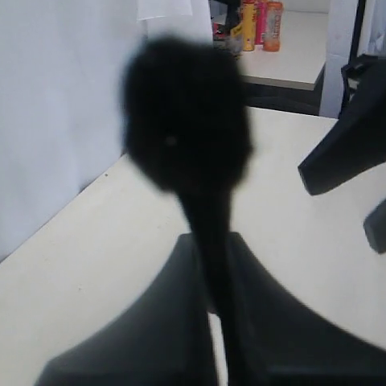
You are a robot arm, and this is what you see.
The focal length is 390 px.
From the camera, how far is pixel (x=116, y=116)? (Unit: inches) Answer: 29.7 in
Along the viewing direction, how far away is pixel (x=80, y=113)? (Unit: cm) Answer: 64.4 cm
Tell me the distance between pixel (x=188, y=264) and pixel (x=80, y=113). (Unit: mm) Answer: 595 mm
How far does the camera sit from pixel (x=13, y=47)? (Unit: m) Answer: 0.485 m
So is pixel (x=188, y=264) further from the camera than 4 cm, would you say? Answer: yes
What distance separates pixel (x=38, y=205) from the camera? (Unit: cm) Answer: 59.6 cm
